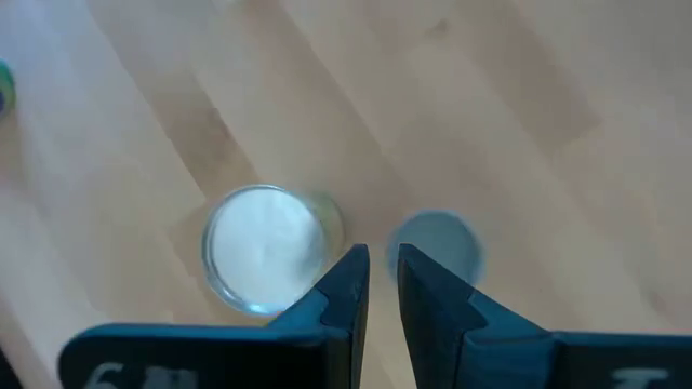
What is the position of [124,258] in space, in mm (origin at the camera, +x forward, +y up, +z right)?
(302, -53, -195)

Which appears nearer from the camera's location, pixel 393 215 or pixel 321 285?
pixel 321 285

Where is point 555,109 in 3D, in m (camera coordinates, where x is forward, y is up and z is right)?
(0.255, 0.065, 0.152)

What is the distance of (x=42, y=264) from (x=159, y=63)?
0.210 metres

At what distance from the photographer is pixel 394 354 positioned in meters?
0.270

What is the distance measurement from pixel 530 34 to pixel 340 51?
0.143 meters

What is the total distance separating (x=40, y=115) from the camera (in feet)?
1.036

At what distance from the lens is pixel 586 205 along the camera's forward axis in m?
0.252

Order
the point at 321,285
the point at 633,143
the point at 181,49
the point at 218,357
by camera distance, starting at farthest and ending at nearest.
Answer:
1. the point at 181,49
2. the point at 633,143
3. the point at 321,285
4. the point at 218,357

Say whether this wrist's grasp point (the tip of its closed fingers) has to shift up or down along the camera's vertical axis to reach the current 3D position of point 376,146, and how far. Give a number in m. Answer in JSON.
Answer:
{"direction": "up", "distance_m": 0.059}

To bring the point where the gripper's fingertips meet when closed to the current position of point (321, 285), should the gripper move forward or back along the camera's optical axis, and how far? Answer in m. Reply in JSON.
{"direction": "back", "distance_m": 0.034}

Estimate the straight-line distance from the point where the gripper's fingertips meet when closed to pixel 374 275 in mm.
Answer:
168

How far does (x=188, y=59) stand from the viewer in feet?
0.970

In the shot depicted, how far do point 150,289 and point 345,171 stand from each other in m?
0.196

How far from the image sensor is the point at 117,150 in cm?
30.5

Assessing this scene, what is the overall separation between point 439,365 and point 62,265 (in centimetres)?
36.7

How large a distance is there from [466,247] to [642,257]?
12.9 cm

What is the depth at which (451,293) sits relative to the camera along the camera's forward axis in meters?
0.072

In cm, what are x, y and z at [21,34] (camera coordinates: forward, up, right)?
(32.0, 15.1, -30.2)

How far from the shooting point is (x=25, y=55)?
0.319 m

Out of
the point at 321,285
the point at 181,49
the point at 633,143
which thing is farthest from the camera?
the point at 181,49

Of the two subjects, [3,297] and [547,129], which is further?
[3,297]

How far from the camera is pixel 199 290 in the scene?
0.959 feet

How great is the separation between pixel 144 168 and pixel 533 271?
326 millimetres

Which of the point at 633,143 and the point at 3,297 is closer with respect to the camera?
the point at 633,143

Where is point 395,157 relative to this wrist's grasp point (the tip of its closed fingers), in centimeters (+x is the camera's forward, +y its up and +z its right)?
(16.2, 5.1, 2.6)

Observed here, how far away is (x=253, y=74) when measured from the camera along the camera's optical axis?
288 millimetres
